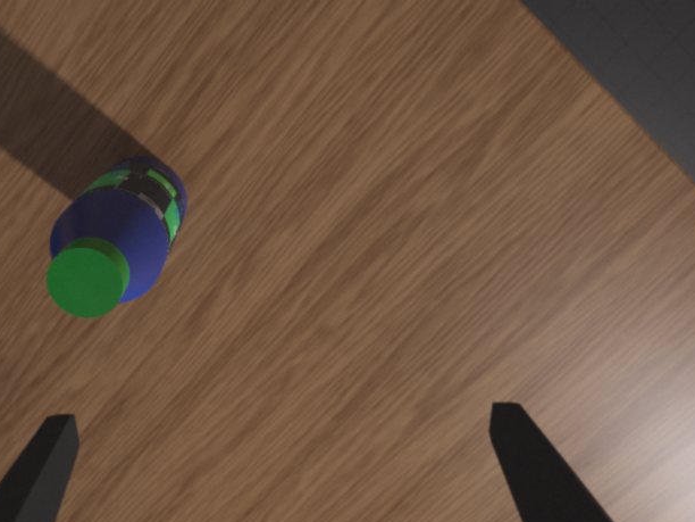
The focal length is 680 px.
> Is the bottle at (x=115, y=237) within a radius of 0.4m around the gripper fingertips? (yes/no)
yes
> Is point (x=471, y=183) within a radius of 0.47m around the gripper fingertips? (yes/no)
yes
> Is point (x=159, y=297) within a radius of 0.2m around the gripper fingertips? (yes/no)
no
